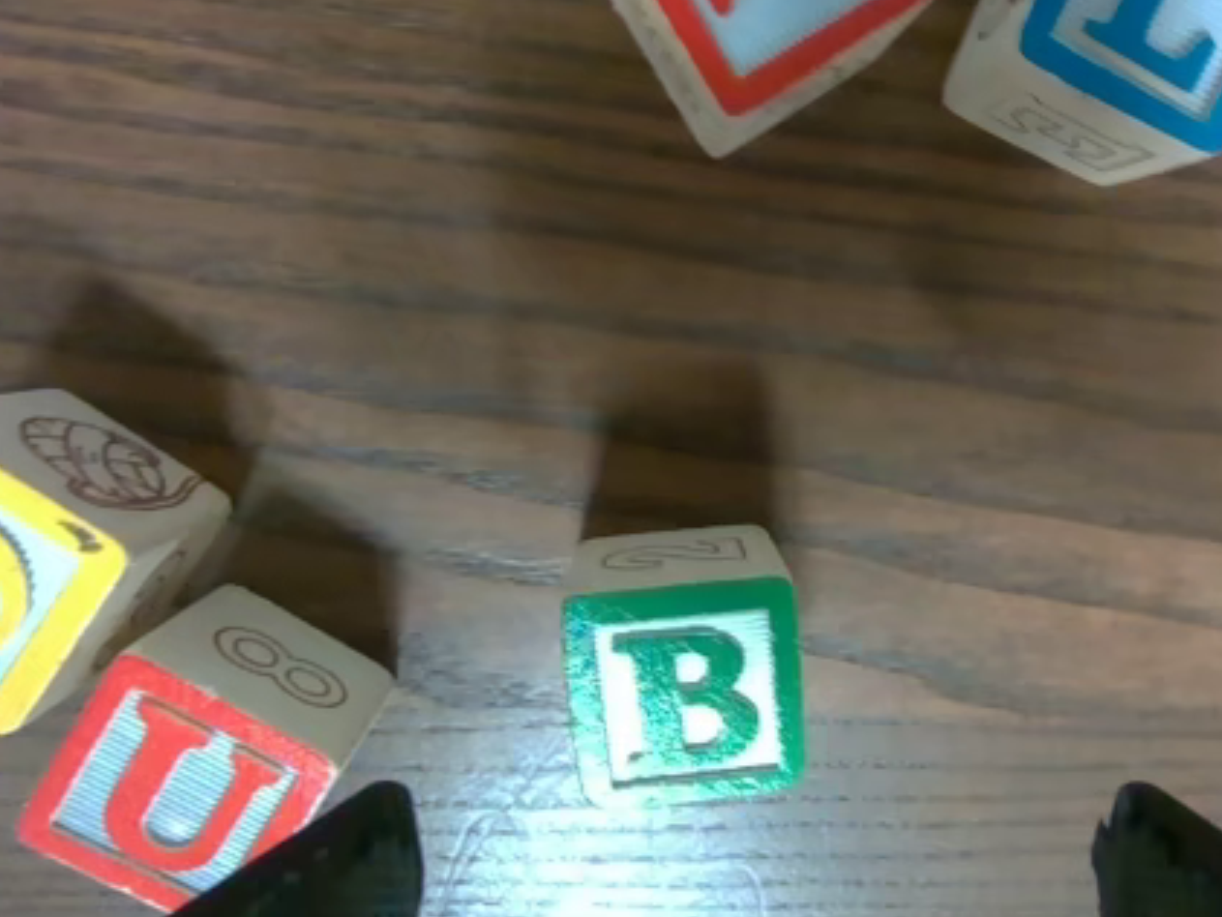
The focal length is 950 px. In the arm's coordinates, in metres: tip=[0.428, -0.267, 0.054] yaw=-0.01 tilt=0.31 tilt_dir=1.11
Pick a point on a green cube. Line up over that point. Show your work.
Green cube: at (683, 663)
Spot straight below the gripper: (716, 728)
Offset right in the picture ≈ -0.005 m
Offset up in the picture ≈ 0.009 m
Picture right, in the arm's axes = (cos(yaw), sin(yaw)) = (cos(-0.01), sin(-0.01)) = (1.000, -0.010)
Picture up, in the arm's axes = (-sin(yaw), cos(yaw)) = (0.010, 1.000)
Move = offset right * picture right + offset up * picture up = -0.005 * (1.000, -0.010) + 0.009 * (0.010, 1.000) = (-0.005, 0.009) m
New position = tip + move = (0.428, -0.267) + (-0.005, 0.009) = (0.423, -0.258) m
Distance to move = sqrt((-0.005)^2 + 0.009^2) = 0.010 m
Already lined up (within 0.02 m)? 0.010 < 0.02, so yes
